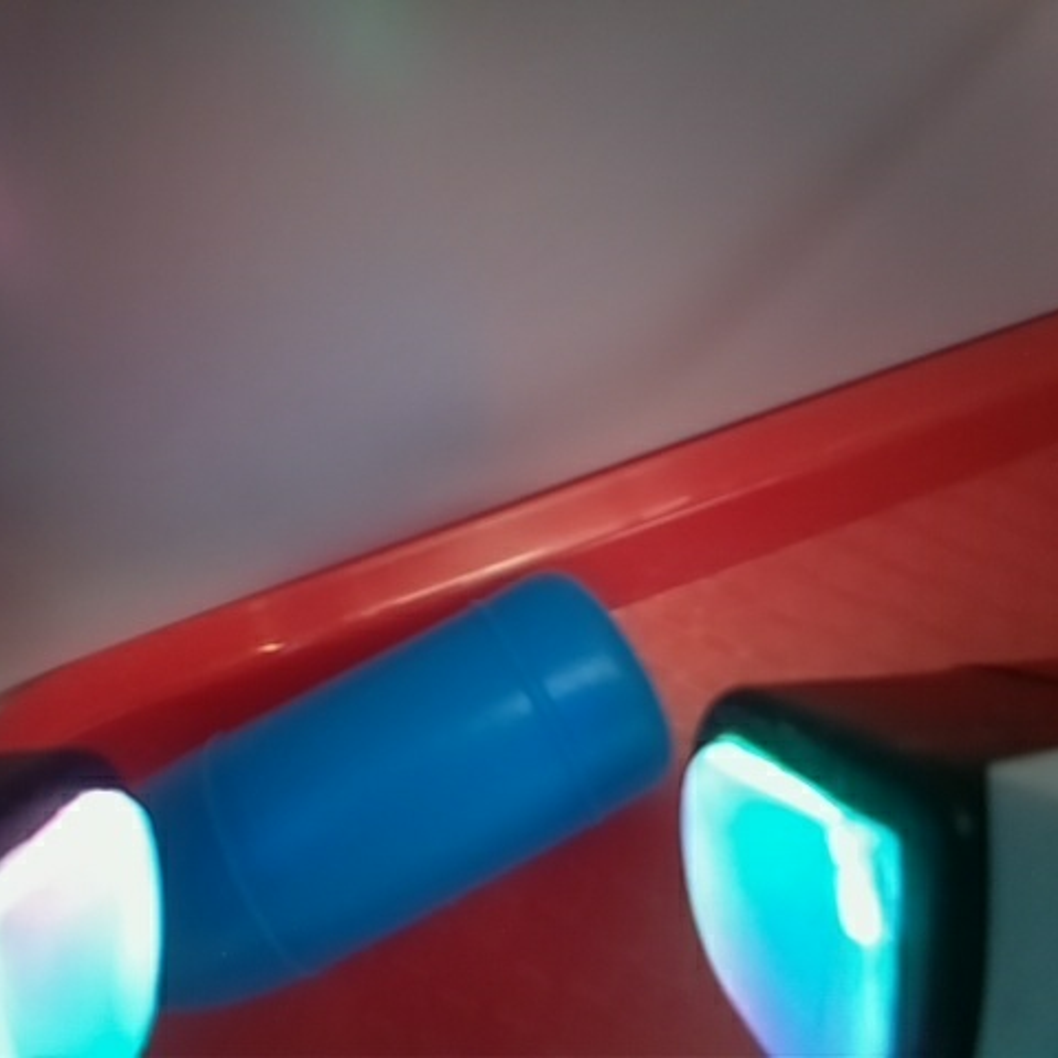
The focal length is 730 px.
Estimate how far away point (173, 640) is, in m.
0.110
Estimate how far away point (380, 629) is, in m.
0.111
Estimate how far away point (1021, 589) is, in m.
0.116
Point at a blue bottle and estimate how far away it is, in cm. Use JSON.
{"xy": [331, 821], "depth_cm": 8.7}
